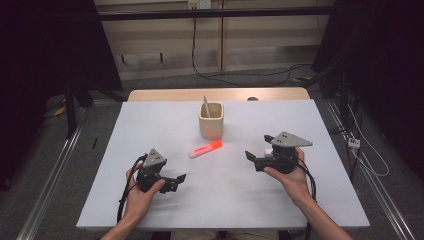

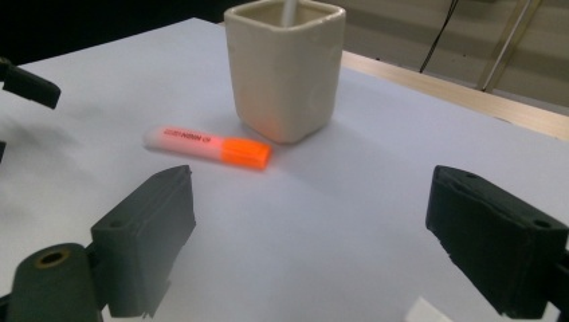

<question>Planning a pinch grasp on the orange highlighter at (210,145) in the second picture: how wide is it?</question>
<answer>2.2 cm or so.</answer>
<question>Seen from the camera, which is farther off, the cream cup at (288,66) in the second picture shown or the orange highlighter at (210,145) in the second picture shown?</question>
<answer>It's the orange highlighter.</answer>
